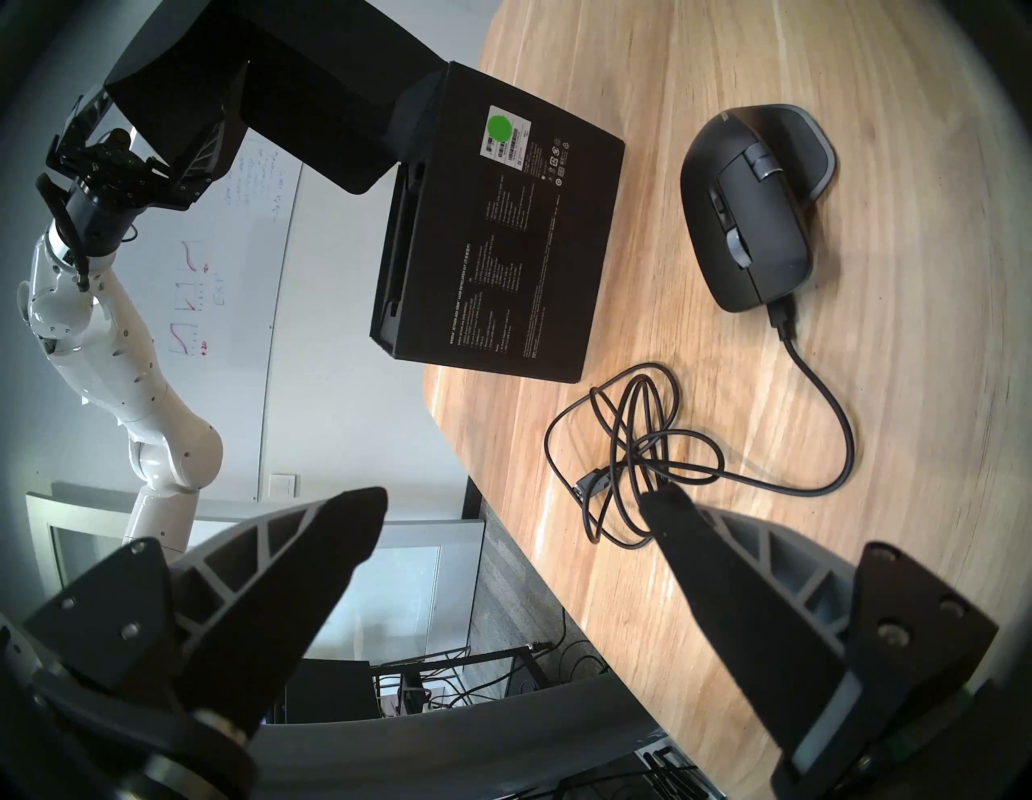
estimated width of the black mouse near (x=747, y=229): 6 cm
